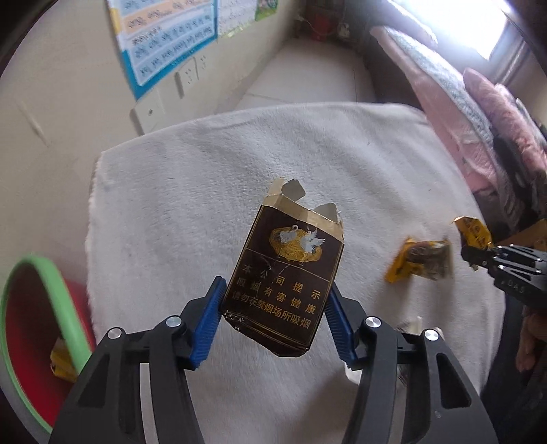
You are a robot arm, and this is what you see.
what is distance of the spot @ [191, 191] to the camera
Round it. Tell me briefly. Answer: Estimated at 7 inches.
What is the distance between the camera and the spot @ [290, 270]? Round it. Answer in a sentence. Answer: I'd estimate 4 inches.
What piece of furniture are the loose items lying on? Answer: Table
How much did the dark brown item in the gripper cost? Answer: Can't tell from the photo.
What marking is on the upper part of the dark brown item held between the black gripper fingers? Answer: It has a gold emblem with a pale design over it.
